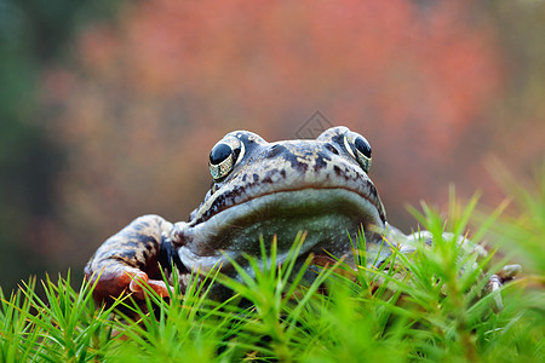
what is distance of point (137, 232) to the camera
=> 13.7 cm
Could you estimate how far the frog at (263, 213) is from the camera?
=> 10.9 cm
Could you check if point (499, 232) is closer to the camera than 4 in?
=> Yes
